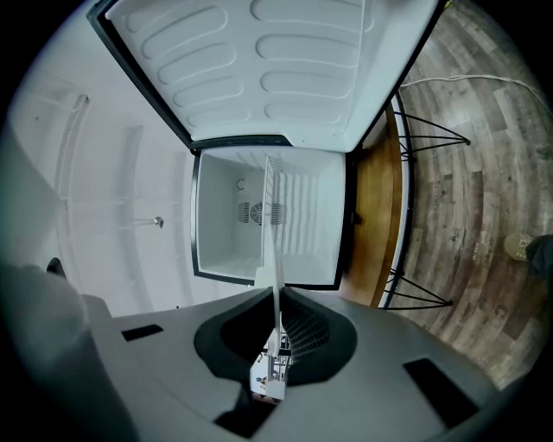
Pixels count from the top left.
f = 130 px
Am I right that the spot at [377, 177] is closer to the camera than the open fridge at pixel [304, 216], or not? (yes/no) Yes.
